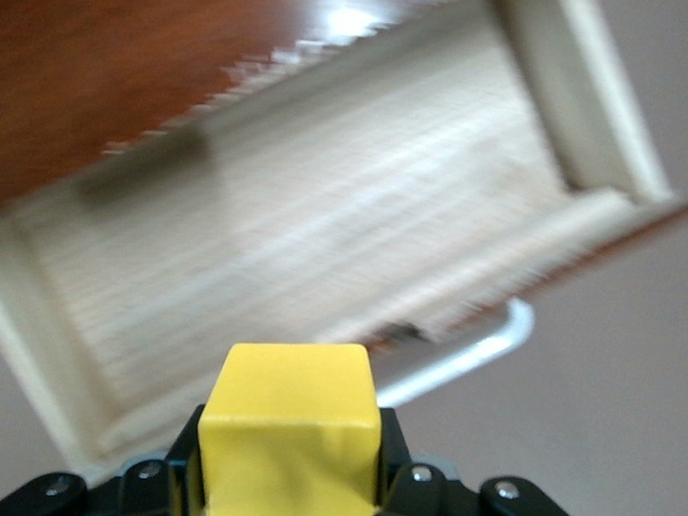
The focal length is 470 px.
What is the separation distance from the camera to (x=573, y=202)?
0.279 meters

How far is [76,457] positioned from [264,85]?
0.247m

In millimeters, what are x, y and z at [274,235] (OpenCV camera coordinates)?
(-47, -15, 313)

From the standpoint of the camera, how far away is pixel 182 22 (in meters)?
0.194

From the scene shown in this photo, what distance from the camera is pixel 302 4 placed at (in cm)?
19.6

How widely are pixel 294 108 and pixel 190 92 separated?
12.0 cm

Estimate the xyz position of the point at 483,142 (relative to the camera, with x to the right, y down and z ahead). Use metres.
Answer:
(0.092, -0.076, 0.312)

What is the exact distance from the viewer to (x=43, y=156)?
0.628 feet

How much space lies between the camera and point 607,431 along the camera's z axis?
42.3 centimetres

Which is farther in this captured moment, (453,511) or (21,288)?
(21,288)

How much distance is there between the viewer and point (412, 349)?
276 millimetres

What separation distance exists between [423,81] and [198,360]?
0.240 meters

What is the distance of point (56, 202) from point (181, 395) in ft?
0.502

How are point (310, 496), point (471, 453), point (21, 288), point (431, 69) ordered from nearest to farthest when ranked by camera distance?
1. point (310, 496)
2. point (21, 288)
3. point (431, 69)
4. point (471, 453)

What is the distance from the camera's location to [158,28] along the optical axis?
0.634ft

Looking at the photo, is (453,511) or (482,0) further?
(482,0)

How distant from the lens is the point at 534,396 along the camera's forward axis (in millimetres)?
418

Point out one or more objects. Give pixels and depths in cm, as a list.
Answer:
- tray [304, 224]: 31.2 cm
- block [292, 430]: 12.5 cm
